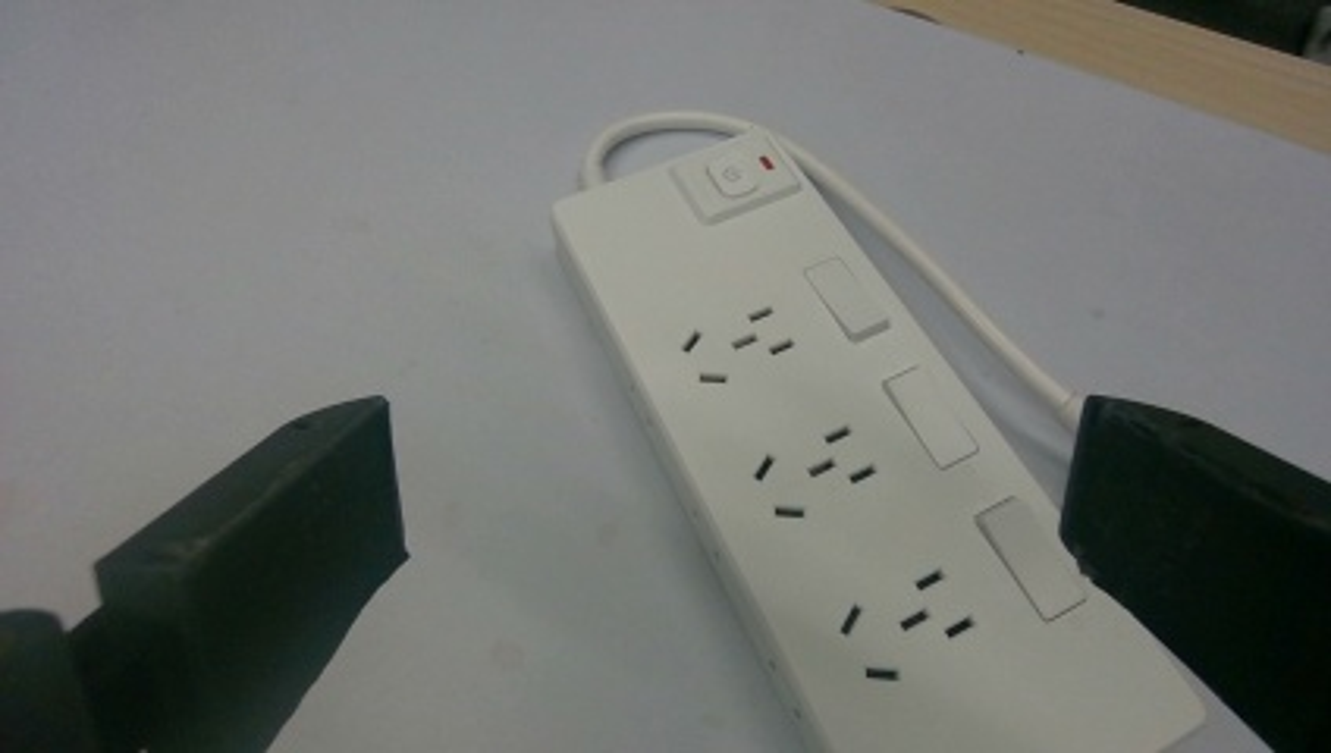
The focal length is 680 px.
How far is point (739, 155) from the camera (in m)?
0.23
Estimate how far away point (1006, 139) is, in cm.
27.2
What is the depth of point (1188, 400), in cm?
22.0
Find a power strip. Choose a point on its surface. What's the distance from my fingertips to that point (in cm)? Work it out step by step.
Where the fingertips would meet: pixel (717, 428), depth ≈ 11.2 cm
Power strip: pixel (946, 644), depth ≈ 16.5 cm
Forward = object depth − fingertip depth = 16.5 − 11.2 = 5.3 cm
Right of the fingertips ≈ 6.0 cm
Down from the fingertips ≈ 5.7 cm
Total distance = √(forward² + right² + down²) = √(5.3² + 6.0² + 5.7²) = 9.8 cm
